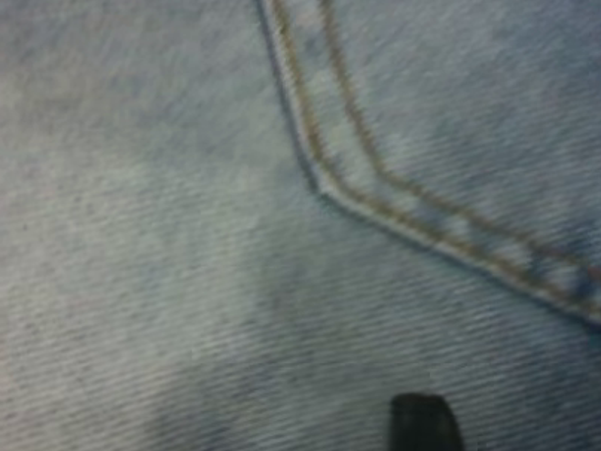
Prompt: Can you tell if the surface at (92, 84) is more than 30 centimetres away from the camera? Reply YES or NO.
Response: NO.

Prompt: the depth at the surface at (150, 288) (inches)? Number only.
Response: 5.3

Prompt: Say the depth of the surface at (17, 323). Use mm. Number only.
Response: 135

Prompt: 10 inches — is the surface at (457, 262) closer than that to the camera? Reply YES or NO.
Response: YES.

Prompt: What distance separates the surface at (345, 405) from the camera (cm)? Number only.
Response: 13.4

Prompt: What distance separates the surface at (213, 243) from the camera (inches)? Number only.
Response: 5.4

